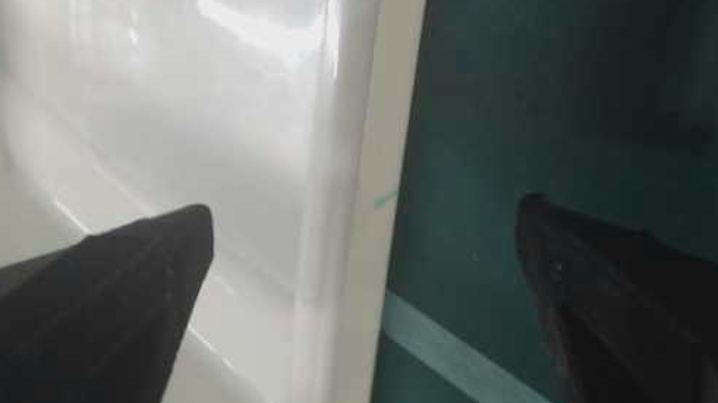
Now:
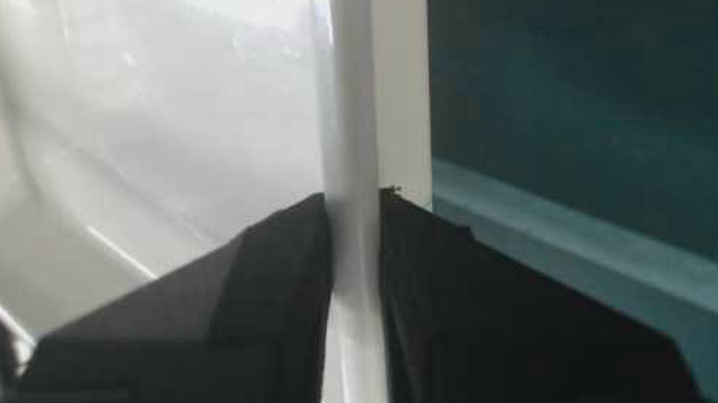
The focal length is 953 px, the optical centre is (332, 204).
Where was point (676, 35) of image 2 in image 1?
[522, 155]
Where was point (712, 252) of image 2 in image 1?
[525, 372]
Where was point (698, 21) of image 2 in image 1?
[543, 145]
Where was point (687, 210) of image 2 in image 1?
[509, 326]
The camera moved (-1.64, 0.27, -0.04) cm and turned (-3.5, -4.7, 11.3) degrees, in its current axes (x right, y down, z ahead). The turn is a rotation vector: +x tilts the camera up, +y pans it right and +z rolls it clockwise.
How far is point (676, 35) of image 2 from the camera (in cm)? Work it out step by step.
In image 1: (522, 155)
Lens distortion: small
With the camera's turn undone = (522, 155) rotated by (3.5, 4.7, -11.3) degrees = (586, 50)
Shift in x = 586 - 676 = -90 px
Pixels from centre = 586 - 332 = 254 px
Depth = (focal length * move right - pixels from centre * move ahead) / shift = (953 * (-1.64) - 254 * (-0.04)) / (-90) = (-1562.92 - (-10.16)) / (-90) = -1552.76 / (-90) = 17.3 cm
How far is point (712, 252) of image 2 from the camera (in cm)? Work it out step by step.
In image 1: (525, 372)
Lens distortion: small
With the camera's turn undone = (525, 372) rotated by (3.5, 4.7, -11.3) degrees = (630, 267)
Shift in x = 630 - 712 = -82 px
Pixels from centre = 630 - 332 = 298 px
Depth = (focal length * move right - pixels from centre * move ahead) / shift = (953 * (-1.64) - 298 * (-0.04)) / (-82) = (-1562.92 - (-11.92)) / (-82) = -1551 / (-82) = 18.9 cm
